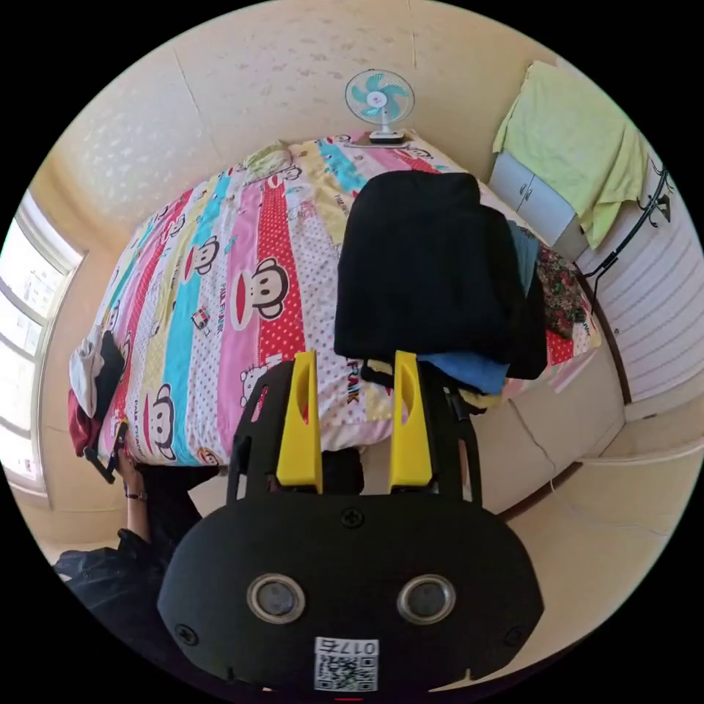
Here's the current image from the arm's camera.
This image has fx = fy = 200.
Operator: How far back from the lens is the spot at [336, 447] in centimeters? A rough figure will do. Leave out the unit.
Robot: 40
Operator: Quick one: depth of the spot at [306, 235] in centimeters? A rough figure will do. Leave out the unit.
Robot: 54
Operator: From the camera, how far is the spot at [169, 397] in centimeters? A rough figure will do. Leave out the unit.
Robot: 42
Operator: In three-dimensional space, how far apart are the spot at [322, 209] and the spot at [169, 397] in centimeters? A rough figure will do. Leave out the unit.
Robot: 74
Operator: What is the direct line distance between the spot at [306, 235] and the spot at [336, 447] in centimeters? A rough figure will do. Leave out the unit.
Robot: 58
